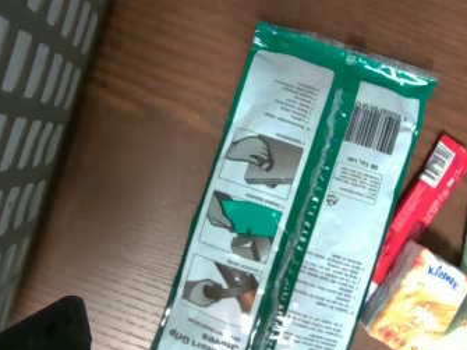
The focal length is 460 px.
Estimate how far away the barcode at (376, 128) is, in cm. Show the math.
True span ≈ 3.4 cm
Edge pixels: (351, 120), (396, 135)
Span in pixels = sqrt((396 - 351)^2 + (135 - 120)^2) = 47 px
Depth = focal length * true span / span in pixels = 460 * 3.4 / 47 = 33.3 cm
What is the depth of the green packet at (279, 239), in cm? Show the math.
True span ≈ 13.0 cm
Edge pixels: (197, 213), (371, 269)
Span in pixels = sqrt((371 - 197)^2 + (269 - 213)^2) = 183 px
Depth = focal length * true span / span in pixels = 460 * 13.0 / 183 = 32.7 cm
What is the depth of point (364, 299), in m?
0.33
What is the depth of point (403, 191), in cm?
34.4
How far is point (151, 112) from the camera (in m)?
0.33
